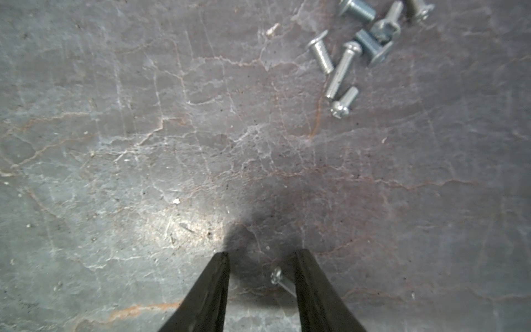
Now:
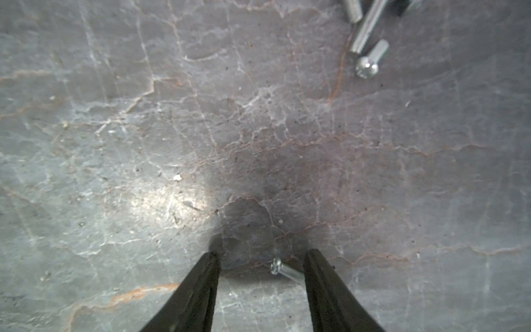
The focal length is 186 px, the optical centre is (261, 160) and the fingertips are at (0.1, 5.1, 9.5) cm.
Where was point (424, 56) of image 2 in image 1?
[395, 99]
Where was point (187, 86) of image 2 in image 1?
[189, 124]
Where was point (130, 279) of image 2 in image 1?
[128, 296]
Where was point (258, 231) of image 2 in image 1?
[246, 256]
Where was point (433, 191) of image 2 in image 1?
[420, 226]
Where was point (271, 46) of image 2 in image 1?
[258, 93]
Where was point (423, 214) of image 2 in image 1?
[412, 250]
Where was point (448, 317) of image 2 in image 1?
out of view
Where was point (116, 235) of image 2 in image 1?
[120, 251]
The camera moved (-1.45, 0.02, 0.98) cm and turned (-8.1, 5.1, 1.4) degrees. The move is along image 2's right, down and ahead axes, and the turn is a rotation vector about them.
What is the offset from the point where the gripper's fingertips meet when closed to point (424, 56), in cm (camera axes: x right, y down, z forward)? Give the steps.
Match in image 1: (395, 99)
Lens distortion: small
With the camera's turn undone = (395, 99) rotated by (8.1, -5.1, -1.4) degrees = (376, 70)
Disparity in x = 376 - 424 = -48 px
Pixels from centre = 376 - 261 = 115 px
Depth = (focal length * move right - pixels from centre * move ahead) / disparity = (186 * (-1.45) - 115 * 0.98) / (-48) = (-269.7 - 112.7) / (-48) = -382.4 / (-48) = 8.0 cm
Right of the camera ≈ 7.0 cm
Down from the camera ≈ -4.2 cm
Offset = (right, down, depth) - fingertips = (7.0, -4.2, 8.0) - (0.1, 5.1, 9.5) = (6.9, -9.3, -1.5) cm
Between the fingers? no
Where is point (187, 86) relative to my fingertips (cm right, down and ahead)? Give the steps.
Match in image 1: (189, 124)
Lens distortion: small
With the camera's turn undone = (189, 124) rotated by (8.1, -5.1, -1.4) degrees = (165, 96)
Disparity in x = 165 - 187 = -22 px
Pixels from centre = 165 - 261 = -96 px
Depth = (focal length * move right - pixels from centre * move ahead) / disparity = (186 * (-1.45) - (-96) * 0.98) / (-22) = (-269.7 - (-94.08)) / (-22) = -175.62 / (-22) = 8.0 cm
Right of the camera ≈ -3.2 cm
Down from the camera ≈ -3.0 cm
Offset = (right, down, depth) - fingertips = (-3.2, -3.0, 8.0) - (0.1, 5.1, 9.5) = (-3.3, -8.1, -1.5) cm
Between the fingers? no
